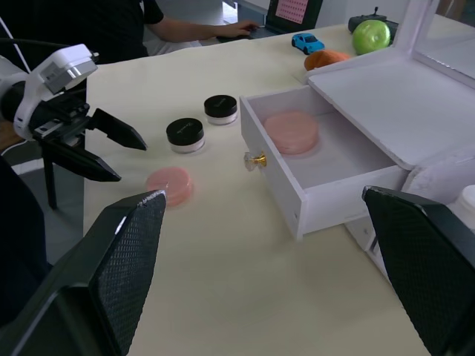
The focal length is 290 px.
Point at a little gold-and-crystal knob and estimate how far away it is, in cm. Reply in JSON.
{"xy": [251, 162], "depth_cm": 26.1}
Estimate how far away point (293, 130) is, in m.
0.290
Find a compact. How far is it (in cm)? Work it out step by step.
Pixel: (185, 133)
Endpoints: (168, 139), (204, 132)
Size in the image = sqrt((204 - 168)**2 + (139 - 132)**2) = 37 px
True size ~ 5.1 cm
Depth = focal length * true size / size in the image = 290 * 5.1 / 37 = 40.0 cm
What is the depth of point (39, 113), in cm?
29.0
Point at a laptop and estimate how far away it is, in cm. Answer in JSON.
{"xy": [289, 16], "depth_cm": 104.6}
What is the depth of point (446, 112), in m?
0.240
